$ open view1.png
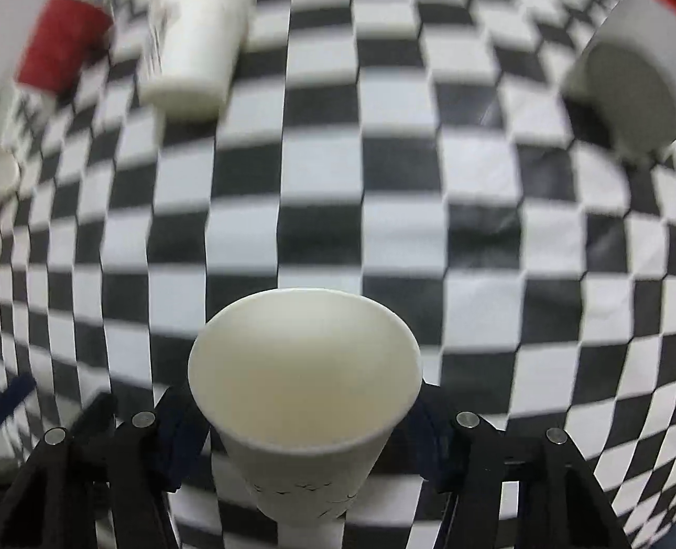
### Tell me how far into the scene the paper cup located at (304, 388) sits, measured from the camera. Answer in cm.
Somewhere near 8.5 centimetres.

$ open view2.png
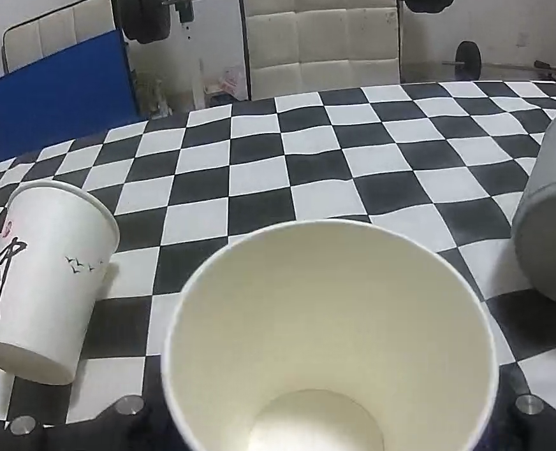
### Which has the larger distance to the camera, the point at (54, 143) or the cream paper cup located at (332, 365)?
Probably the point at (54, 143).

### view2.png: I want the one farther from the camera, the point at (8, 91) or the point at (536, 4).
Farther: the point at (536, 4)

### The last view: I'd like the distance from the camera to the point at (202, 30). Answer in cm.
Somewhere near 185.1 centimetres.

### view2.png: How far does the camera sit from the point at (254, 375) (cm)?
I'd say 12.1 centimetres.

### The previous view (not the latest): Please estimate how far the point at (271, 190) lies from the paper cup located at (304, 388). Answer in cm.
My estimate is 12.1 centimetres.

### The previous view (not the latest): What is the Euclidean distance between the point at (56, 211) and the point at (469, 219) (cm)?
31.6 centimetres or so.

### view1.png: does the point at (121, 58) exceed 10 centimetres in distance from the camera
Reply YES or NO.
YES

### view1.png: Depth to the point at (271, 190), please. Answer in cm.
Estimated at 17.3 centimetres.

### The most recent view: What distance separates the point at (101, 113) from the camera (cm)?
Roughly 97.0 centimetres from the viewpoint.

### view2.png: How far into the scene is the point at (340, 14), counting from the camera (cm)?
The camera is 88.8 centimetres from the point at (340, 14).

